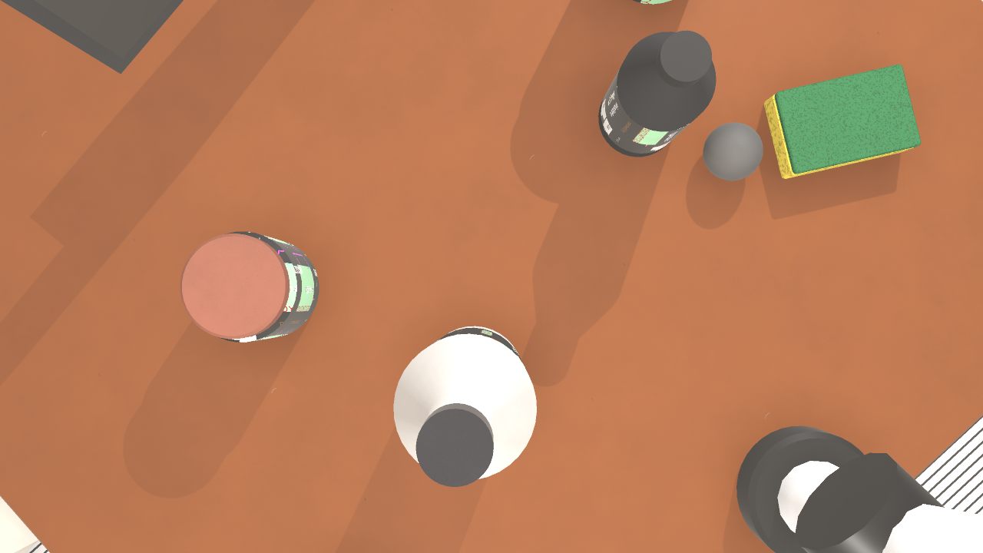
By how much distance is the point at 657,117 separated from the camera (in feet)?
1.643

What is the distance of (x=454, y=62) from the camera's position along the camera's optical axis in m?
0.615

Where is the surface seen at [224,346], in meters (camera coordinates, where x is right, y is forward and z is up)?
(-0.204, 0.608, -0.053)

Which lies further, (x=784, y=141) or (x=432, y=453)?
(x=784, y=141)

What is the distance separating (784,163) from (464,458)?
1.324ft

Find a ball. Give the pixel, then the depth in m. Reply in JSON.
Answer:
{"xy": [733, 151], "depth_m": 0.571}

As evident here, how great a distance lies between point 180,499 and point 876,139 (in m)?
0.586

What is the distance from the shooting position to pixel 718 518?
0.603m

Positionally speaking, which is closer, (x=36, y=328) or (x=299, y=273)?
(x=299, y=273)

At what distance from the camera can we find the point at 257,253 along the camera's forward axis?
51.6 cm

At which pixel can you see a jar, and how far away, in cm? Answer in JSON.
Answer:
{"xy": [249, 287], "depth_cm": 51.6}

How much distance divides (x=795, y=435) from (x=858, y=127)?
230mm

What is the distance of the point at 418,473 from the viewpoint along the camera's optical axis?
60.5 cm

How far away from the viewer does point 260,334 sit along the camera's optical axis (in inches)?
20.95

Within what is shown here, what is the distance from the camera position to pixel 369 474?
605mm

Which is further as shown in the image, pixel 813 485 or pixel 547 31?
pixel 547 31

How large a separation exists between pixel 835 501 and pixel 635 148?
0.272 metres

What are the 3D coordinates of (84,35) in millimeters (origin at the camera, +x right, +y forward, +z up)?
(-231, 452, 137)

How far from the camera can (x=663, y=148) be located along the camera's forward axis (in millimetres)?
613
